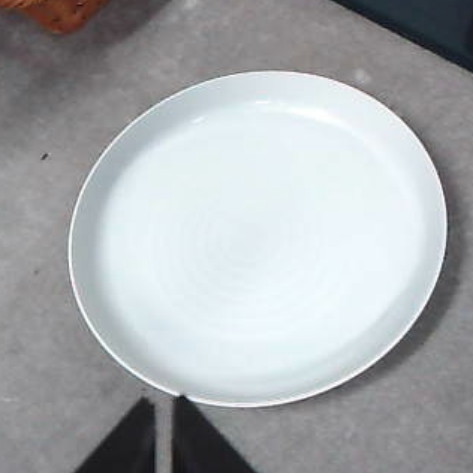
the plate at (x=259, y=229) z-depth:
34.8 centimetres
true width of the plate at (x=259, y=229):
18.5 centimetres
